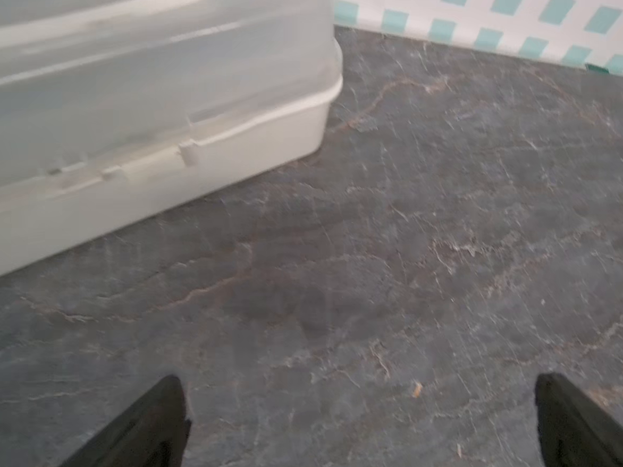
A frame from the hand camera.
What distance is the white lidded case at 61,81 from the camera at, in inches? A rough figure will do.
About 6 in.
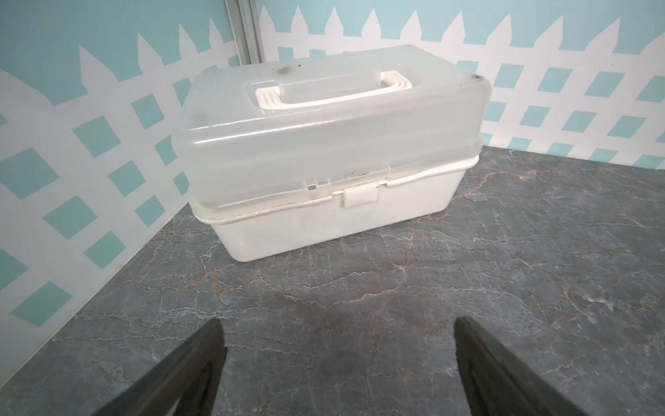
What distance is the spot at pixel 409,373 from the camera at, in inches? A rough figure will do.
About 6 in.
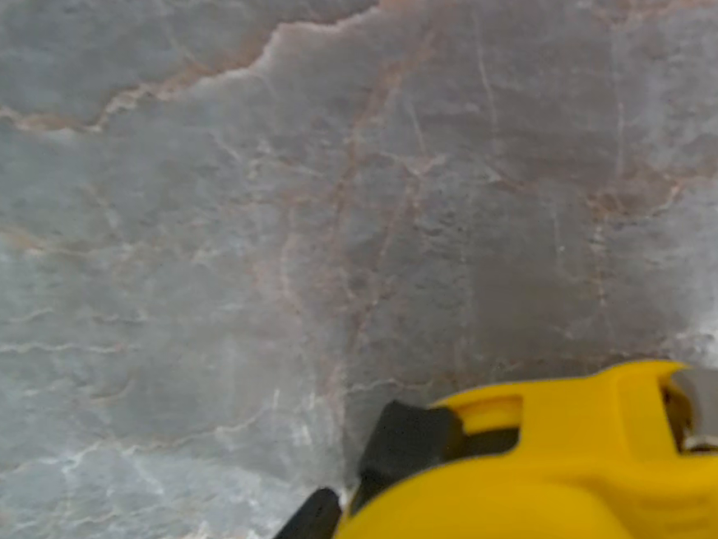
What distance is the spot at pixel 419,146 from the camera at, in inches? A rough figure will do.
About 3 in.
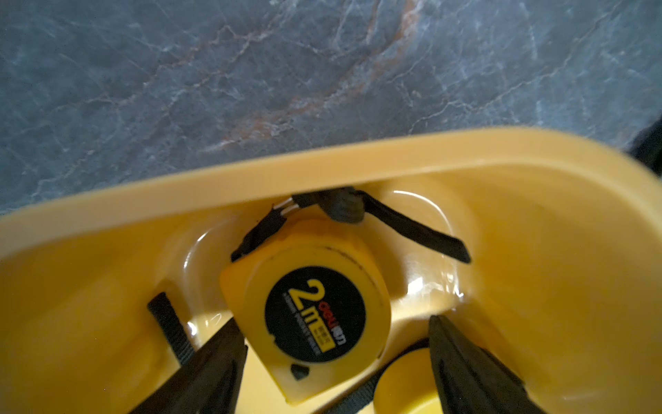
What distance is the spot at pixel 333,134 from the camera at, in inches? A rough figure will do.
About 4 in.
